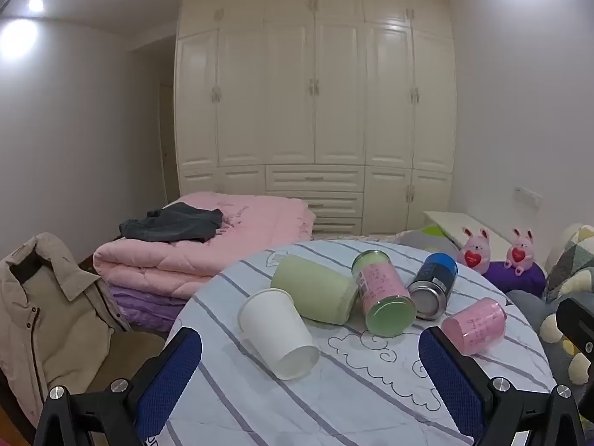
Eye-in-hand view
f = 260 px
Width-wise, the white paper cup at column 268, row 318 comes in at 6 cm.
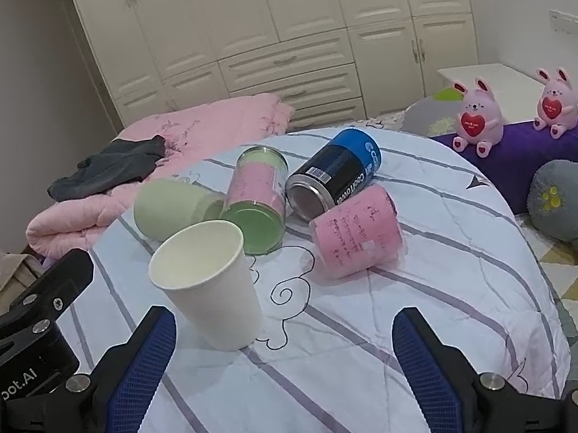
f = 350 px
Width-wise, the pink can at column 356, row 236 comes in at 7 cm.
